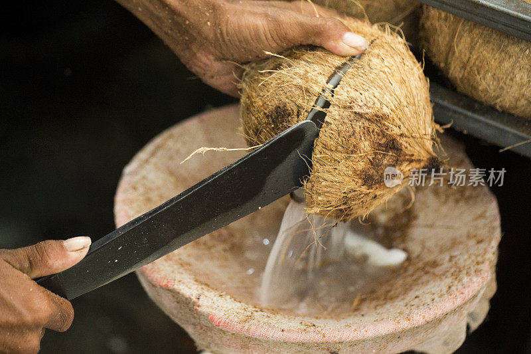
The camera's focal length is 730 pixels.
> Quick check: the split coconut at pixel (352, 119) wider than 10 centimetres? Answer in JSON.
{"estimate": true}
